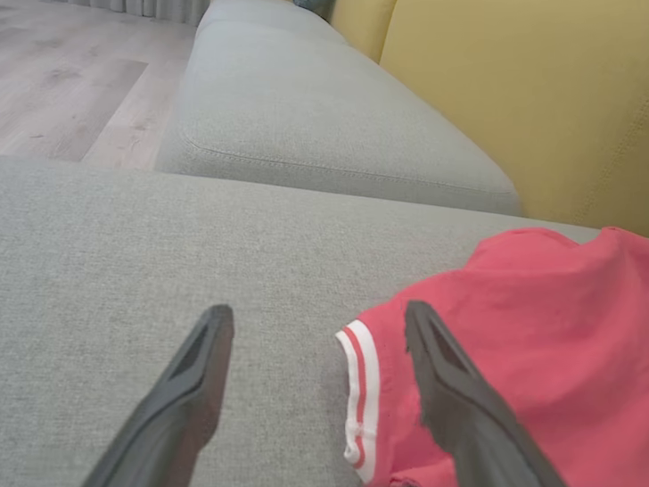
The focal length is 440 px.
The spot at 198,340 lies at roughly nine centimetres from the camera.
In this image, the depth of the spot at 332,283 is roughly twenty-nine centimetres.
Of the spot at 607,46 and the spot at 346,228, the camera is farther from the spot at 607,46.
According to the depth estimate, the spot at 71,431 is seventeen centimetres from the camera.
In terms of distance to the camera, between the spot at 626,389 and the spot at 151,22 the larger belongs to the spot at 151,22.
